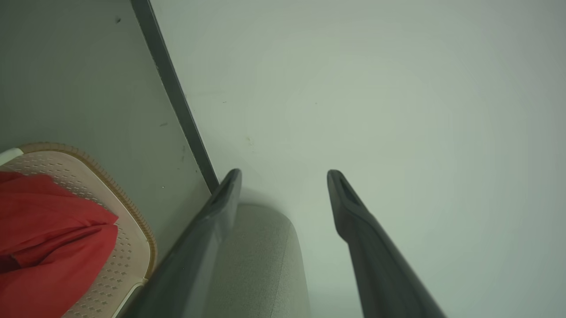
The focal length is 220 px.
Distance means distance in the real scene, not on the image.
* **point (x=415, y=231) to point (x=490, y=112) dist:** 0.438 metres
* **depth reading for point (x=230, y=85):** 0.559 metres
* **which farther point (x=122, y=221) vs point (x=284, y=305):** Point (x=284, y=305)
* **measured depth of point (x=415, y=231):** 0.751 metres
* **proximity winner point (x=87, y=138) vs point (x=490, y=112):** Point (x=87, y=138)
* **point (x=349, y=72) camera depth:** 0.506 metres
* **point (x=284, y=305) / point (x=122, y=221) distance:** 0.442 metres
